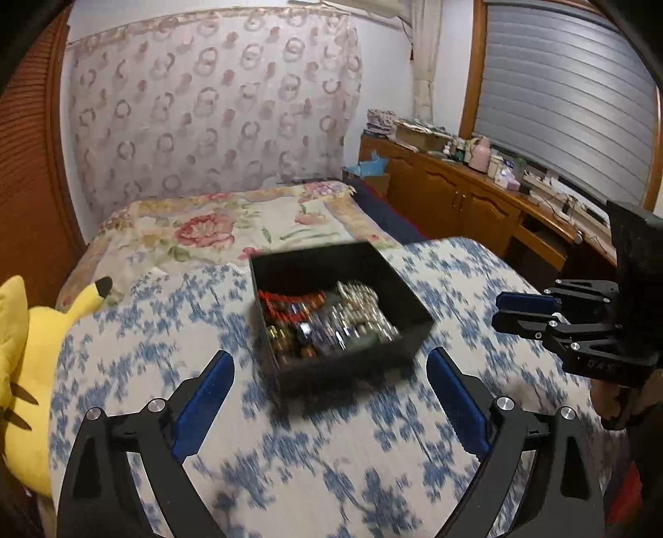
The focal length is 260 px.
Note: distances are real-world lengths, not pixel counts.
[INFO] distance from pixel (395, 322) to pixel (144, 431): 8.9in
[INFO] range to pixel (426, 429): 6.8in
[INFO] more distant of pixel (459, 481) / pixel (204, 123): pixel (204, 123)
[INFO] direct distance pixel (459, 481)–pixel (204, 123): 81.1in
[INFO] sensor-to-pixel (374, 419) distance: 7.1in
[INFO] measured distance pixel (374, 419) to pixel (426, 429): 1.8in
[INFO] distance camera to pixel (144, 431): 2.0in
